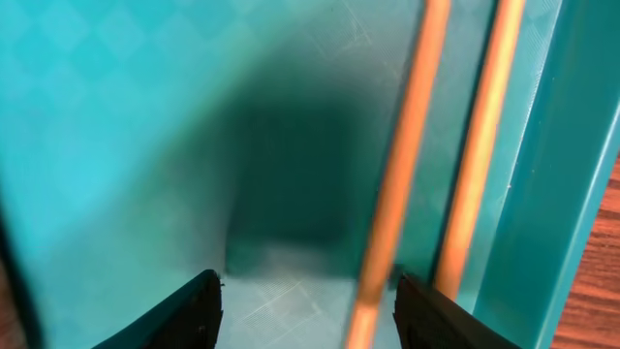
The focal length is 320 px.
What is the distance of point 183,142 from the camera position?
0.322 ft

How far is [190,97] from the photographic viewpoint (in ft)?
0.313

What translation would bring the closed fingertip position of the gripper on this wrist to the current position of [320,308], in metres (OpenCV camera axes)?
(0.005, 0.011, 0.011)

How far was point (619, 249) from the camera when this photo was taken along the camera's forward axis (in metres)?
0.097

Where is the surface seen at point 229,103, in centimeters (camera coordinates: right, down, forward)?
(-2.4, -2.1, 9.5)

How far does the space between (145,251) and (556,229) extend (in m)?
0.124

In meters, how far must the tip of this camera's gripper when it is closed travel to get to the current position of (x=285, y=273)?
0.012

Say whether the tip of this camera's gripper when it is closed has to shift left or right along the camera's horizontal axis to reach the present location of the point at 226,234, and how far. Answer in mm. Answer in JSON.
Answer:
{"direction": "left", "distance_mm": 26}

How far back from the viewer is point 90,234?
0.106 m

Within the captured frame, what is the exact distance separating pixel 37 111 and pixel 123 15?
0.042 metres

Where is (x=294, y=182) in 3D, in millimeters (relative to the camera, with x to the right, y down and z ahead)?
(-4, 3, 99)

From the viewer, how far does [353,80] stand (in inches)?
3.61

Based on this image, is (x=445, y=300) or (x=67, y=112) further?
(x=67, y=112)

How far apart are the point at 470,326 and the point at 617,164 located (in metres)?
0.075

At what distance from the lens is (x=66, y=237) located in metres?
0.106

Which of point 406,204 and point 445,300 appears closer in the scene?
point 445,300

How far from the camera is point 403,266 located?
101mm

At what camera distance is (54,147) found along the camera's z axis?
0.330 feet

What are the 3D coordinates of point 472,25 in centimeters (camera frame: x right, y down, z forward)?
(4.6, -4.1, 8.7)

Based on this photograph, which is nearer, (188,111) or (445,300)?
(445,300)

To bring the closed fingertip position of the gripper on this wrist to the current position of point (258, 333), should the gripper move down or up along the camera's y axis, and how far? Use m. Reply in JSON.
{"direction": "down", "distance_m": 0.021}

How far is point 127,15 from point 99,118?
33 mm

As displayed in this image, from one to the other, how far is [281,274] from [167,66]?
0.075 m

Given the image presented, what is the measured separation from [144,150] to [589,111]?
0.124 meters

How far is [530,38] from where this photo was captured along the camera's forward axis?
3.42 inches
